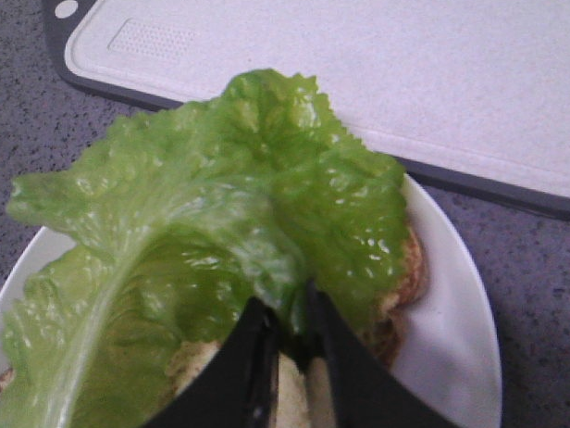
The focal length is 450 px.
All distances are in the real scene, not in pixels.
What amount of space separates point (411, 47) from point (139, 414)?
0.19 m

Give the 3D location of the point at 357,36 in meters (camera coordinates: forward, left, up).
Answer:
(0.225, -0.036, 0.088)

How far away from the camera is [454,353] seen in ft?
0.48

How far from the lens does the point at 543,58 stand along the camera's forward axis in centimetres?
19.7

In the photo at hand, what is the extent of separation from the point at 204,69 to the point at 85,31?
0.297 feet

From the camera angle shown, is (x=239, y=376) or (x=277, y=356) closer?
(x=239, y=376)

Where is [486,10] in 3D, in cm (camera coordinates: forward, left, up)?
(21.5, -9.4, 9.5)

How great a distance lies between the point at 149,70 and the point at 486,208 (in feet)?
0.60

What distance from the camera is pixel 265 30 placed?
241 mm

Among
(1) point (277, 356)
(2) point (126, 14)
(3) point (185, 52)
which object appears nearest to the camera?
(1) point (277, 356)

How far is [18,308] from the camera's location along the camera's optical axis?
14.4cm

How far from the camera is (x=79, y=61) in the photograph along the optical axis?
0.26 meters

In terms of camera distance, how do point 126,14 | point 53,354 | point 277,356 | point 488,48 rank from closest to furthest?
point 277,356, point 53,354, point 488,48, point 126,14

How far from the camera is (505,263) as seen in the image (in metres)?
0.17

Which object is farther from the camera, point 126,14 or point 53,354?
point 126,14

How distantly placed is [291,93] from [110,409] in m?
0.12

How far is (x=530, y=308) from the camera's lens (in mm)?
161

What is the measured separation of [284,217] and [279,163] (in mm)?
30

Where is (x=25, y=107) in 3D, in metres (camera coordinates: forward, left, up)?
(0.262, 0.149, 0.061)

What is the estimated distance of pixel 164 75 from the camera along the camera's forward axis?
0.24 metres

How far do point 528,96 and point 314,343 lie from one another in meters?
0.15

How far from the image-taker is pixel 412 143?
19.2 cm
